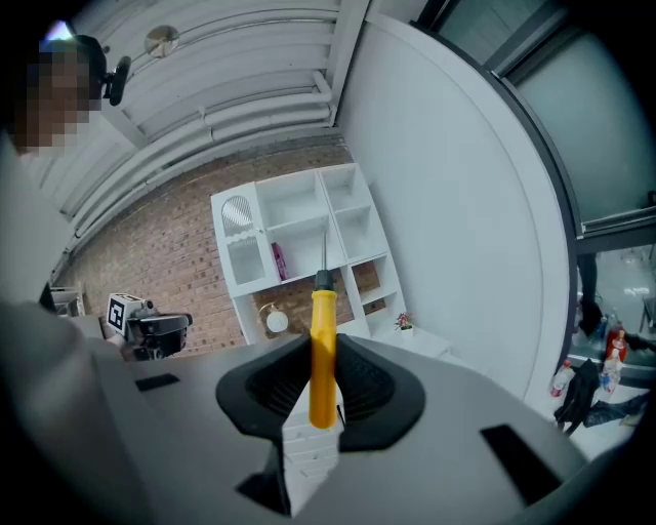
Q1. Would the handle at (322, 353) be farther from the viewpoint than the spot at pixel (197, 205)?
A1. no

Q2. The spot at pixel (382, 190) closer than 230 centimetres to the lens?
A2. yes

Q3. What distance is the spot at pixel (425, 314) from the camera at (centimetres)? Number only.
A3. 125.6

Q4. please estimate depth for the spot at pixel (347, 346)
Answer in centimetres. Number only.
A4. 9.3

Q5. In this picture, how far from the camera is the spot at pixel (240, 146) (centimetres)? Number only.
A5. 160.7

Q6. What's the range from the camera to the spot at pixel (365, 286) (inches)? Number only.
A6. 58.9

